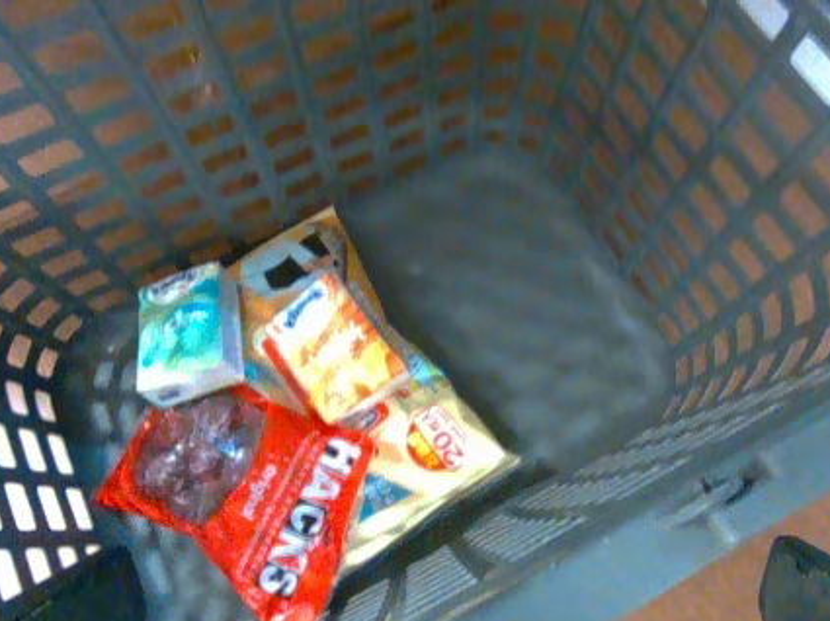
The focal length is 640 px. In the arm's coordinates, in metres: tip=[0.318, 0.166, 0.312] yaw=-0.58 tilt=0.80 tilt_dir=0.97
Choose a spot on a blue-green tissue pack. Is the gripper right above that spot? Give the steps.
Blue-green tissue pack: at (188, 303)
Spot straight below the gripper: (440, 580)
Gap right in the image ~ -0.144 m
Gap up in the image ~ 0.143 m
Image right, in the arm's axes = (cos(yaw), sin(yaw)) = (cos(-0.58), sin(-0.58)) = (0.836, -0.548)
Image up, in the arm's axes = (-sin(yaw), cos(yaw)) = (0.548, 0.836)
Move = gap right * image right + gap up * image up = -0.144 * (0.836, -0.548) + 0.143 * (0.548, 0.836) = (-0.042, 0.198) m
New position = tip + move = (0.318, 0.166) + (-0.042, 0.198) = (0.276, 0.364) m
Distance to move = sqrt((-0.042)**2 + 0.198**2) = 0.202 m
Lined up (within 0.02 m)? 0.202 >= 0.02, so no
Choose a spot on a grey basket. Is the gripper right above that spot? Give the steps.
Grey basket: at (704, 206)
Spot straight below the gripper: (440, 580)
Gap right in the image ~ 0.130 m
Gap up in the image ~ 0.181 m
Image right, in the arm's axes = (cos(yaw), sin(yaw)) = (cos(-0.58), sin(-0.58)) = (0.836, -0.548)
Image up, in the arm's axes = (-sin(yaw), cos(yaw)) = (0.548, 0.836)
Move = gap right * image right + gap up * image up = 0.130 * (0.836, -0.548) + 0.181 * (0.548, 0.836) = (0.208, 0.080) m
New position = tip + move = (0.318, 0.166) + (0.208, 0.080) = (0.526, 0.246) m
Distance to move = sqrt(0.208**2 + 0.080**2) = 0.223 m
Lined up (within 0.02 m)? 0.223 >= 0.02, so no
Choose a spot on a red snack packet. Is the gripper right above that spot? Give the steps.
Red snack packet: at (270, 536)
Spot straight below the gripper: (440, 580)
Gap right in the image ~ -0.090 m
Gap up in the image ~ 0.021 m
Image right, in the arm's axes = (cos(yaw), sin(yaw)) = (cos(-0.58), sin(-0.58)) = (0.836, -0.548)
Image up, in the arm's axes = (-sin(yaw), cos(yaw)) = (0.548, 0.836)
Move = gap right * image right + gap up * image up = -0.090 * (0.836, -0.548) + 0.021 * (0.548, 0.836) = (-0.064, 0.067) m
New position = tip + move = (0.318, 0.166) + (-0.064, 0.067) = (0.254, 0.233) m
Distance to move = sqrt((-0.064)**2 + 0.067**2) = 0.093 m
Lined up (within 0.02 m)? 0.093 >= 0.02, so no
